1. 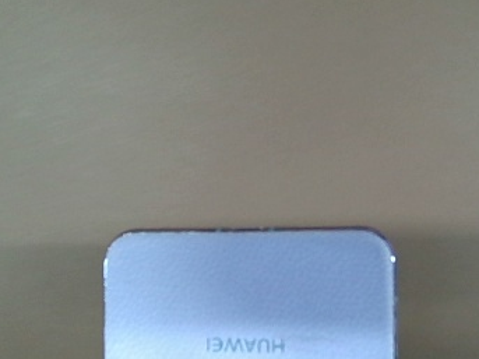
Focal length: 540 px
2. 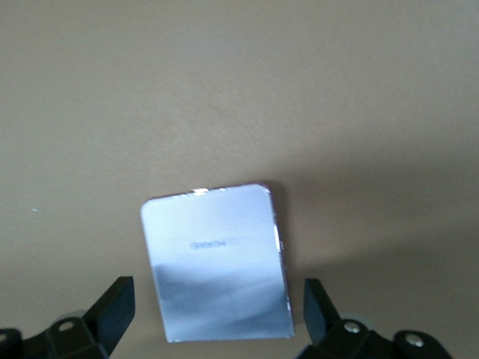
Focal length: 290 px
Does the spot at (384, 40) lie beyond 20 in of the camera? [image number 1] No.
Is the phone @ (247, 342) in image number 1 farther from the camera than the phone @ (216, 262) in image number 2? No.
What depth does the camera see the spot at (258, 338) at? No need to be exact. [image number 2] 7 in.
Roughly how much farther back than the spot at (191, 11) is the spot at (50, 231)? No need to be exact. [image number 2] 1 in.
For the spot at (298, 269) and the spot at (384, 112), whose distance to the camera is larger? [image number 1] The spot at (384, 112).
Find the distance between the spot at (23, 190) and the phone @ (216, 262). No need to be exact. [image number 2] 6 in.
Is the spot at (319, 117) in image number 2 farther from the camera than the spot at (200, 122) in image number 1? No.
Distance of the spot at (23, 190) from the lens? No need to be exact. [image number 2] 8 in.
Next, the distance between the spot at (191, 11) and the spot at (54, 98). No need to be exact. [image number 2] 4 in.
